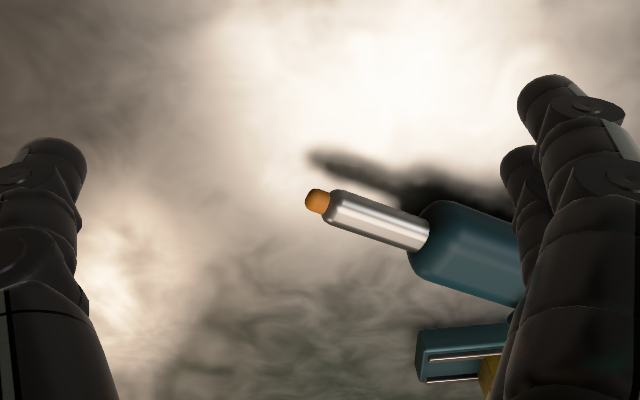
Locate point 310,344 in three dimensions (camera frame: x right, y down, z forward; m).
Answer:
(-0.010, 0.147, 0.413)

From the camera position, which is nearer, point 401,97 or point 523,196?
point 523,196

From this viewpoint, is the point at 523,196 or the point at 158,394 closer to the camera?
the point at 523,196

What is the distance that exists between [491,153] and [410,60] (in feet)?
0.308

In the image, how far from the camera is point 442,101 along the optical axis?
10.31 inches

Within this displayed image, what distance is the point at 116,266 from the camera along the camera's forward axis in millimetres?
335

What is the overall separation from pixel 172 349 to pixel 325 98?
0.302 meters

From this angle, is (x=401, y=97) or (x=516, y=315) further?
(x=401, y=97)

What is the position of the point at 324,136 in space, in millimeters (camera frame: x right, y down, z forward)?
(3, -43, 273)

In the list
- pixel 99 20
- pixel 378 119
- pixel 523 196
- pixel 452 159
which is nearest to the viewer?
pixel 523 196

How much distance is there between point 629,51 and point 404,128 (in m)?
0.141

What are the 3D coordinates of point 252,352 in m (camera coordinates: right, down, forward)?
(-0.069, 0.156, 0.416)

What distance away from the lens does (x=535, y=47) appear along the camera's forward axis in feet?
0.800

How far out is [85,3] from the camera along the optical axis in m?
0.219

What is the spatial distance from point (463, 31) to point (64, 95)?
242 millimetres

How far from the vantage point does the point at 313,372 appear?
0.444 meters

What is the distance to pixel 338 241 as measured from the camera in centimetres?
33.0

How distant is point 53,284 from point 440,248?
231 millimetres

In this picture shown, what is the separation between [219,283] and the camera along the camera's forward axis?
0.353 metres

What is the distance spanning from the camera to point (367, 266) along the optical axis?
34.9cm

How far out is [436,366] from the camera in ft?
1.319

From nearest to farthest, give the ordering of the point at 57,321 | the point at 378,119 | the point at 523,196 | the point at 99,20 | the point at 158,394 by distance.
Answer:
1. the point at 57,321
2. the point at 523,196
3. the point at 99,20
4. the point at 378,119
5. the point at 158,394

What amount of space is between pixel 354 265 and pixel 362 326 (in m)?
0.086
